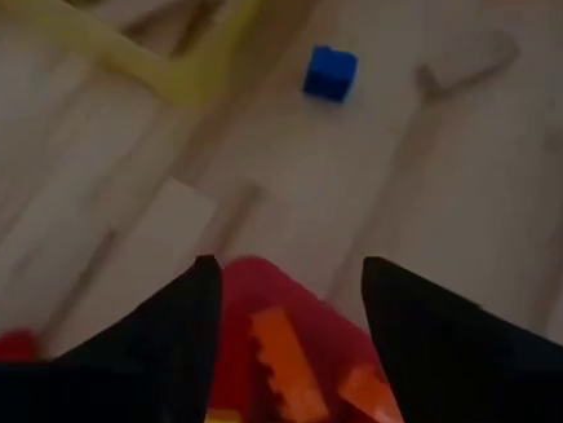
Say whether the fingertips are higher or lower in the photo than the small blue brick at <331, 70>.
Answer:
lower
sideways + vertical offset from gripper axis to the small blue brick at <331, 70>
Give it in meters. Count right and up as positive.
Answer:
(+0.039, +0.045)
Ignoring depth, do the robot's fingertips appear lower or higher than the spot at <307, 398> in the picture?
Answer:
higher
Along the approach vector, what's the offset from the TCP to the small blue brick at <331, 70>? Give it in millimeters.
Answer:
203
